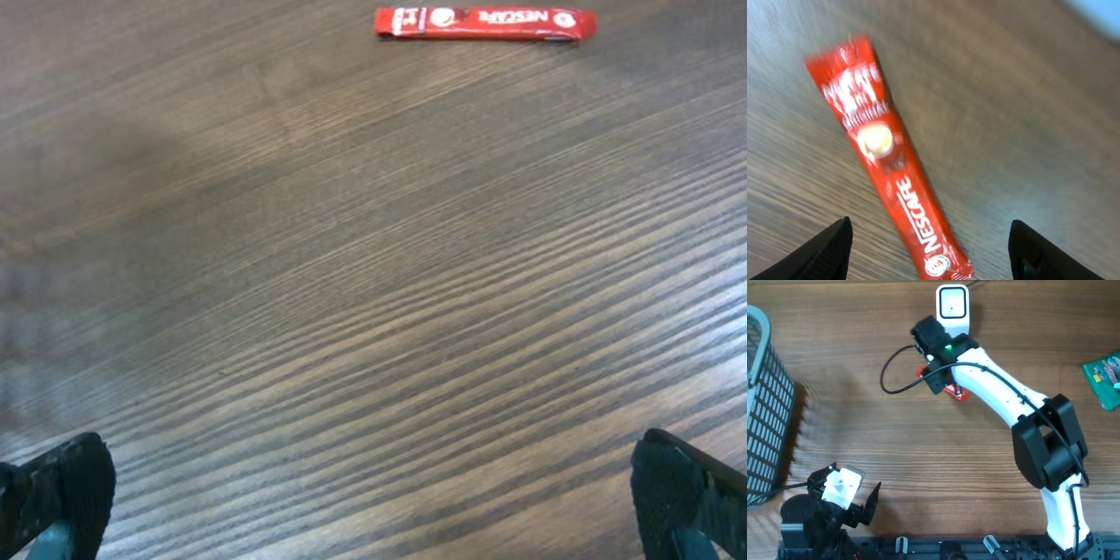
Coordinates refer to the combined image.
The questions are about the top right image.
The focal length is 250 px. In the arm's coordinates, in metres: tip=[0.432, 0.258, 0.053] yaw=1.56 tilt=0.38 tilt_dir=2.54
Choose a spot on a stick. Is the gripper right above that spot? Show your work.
Stick: at (890, 187)
Spot straight below the gripper: (909, 187)
Gap right in the image ≈ -0.012 m
Gap up in the image ≈ 0.000 m
Image right, in the arm's axes = (cos(yaw), sin(yaw)) = (cos(1.56), sin(1.56)) = (0.011, 1.000)
Image up, in the arm's axes = (-sin(yaw), cos(yaw)) = (-1.000, 0.011)
Move = gap right · image right + gap up · image up = -0.012 · (0.011, 1.000) + 0.000 · (-1.000, 0.011) = (0.000, -0.012) m
Goal = tip + move = (0.432, 0.258) + (0.000, -0.012) = (0.432, 0.246) m
Length of the move = √(0.000² + (-0.012)²) = 0.012 m
Lined up (within 0.02 m)? 0.012 < 0.02, so yes
